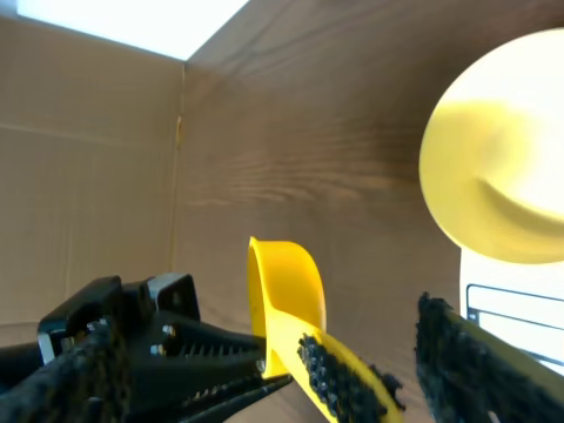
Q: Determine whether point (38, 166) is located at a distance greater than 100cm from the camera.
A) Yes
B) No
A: B)
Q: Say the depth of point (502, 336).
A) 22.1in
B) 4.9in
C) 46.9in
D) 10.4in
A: D)
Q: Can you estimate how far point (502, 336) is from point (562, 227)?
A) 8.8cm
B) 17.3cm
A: A)
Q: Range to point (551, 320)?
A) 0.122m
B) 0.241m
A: B)
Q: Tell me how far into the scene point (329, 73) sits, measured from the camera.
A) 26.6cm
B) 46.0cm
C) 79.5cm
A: B)
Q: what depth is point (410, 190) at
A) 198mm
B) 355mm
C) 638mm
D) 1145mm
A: B)
